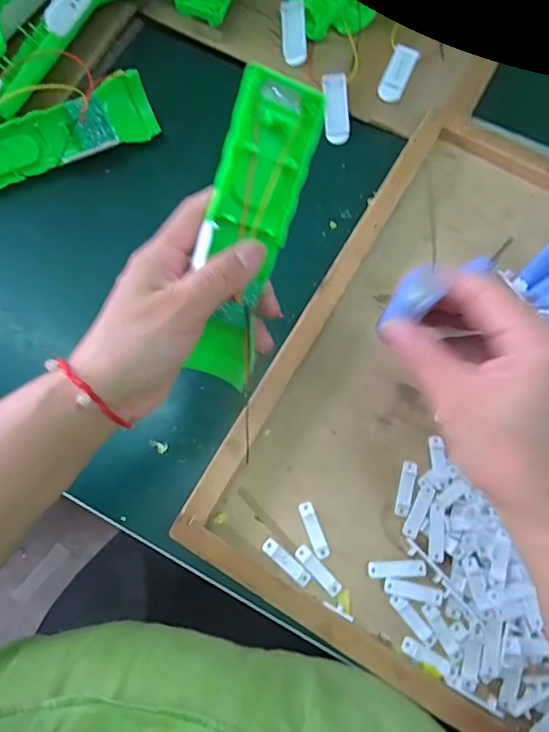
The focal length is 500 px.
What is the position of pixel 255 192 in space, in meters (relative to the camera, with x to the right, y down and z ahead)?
(-0.010, -0.091, 0.264)

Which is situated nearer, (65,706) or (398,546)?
(65,706)

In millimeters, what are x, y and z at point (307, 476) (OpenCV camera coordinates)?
(23, 78, 358)

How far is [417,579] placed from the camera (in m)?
0.331

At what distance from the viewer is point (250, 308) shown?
282 mm

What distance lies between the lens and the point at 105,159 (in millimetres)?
437

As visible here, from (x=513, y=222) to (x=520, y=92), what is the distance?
0.897 m

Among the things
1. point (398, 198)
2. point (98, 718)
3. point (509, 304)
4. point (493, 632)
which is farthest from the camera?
point (398, 198)

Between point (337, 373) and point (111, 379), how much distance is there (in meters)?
0.185

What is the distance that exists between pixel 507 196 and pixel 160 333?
0.347m

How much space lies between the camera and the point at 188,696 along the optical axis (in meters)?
0.216

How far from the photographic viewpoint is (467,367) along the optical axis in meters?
0.234

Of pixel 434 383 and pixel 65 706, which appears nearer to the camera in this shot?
pixel 65 706

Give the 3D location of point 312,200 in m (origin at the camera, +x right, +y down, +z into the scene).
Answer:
(0.032, -0.140, 0.425)

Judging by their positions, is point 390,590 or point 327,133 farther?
point 327,133

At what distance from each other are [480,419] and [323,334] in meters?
0.173

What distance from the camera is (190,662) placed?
233 millimetres

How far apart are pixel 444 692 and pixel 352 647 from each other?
6.0 centimetres

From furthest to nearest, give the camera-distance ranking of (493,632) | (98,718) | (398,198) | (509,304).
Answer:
(398,198)
(493,632)
(509,304)
(98,718)

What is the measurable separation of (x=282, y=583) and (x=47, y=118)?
0.403 meters

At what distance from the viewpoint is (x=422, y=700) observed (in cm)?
30.3

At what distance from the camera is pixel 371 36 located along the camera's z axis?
46.3 cm

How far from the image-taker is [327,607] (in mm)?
321
